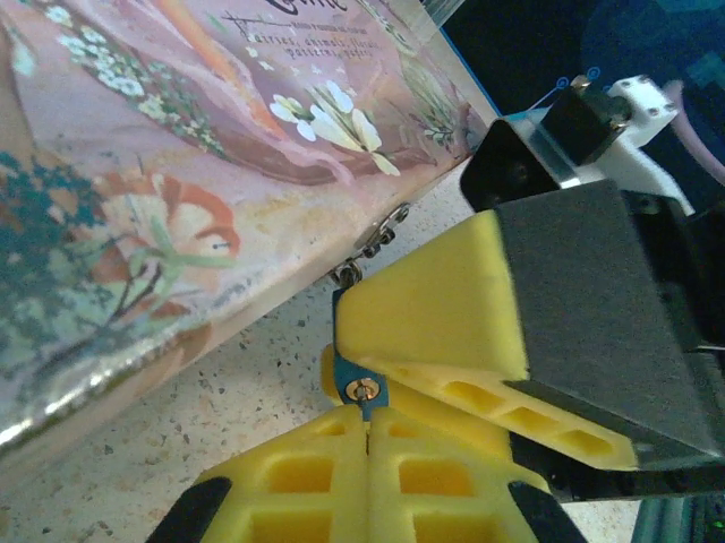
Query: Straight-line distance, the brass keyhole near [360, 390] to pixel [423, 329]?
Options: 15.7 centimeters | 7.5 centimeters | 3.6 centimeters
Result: 3.6 centimeters
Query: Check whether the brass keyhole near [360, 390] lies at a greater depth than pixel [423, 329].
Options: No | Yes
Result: Yes
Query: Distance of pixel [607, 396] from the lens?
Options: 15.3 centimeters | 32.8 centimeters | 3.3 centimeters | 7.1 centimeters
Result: 7.1 centimeters
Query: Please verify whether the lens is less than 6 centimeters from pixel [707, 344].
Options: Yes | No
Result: No
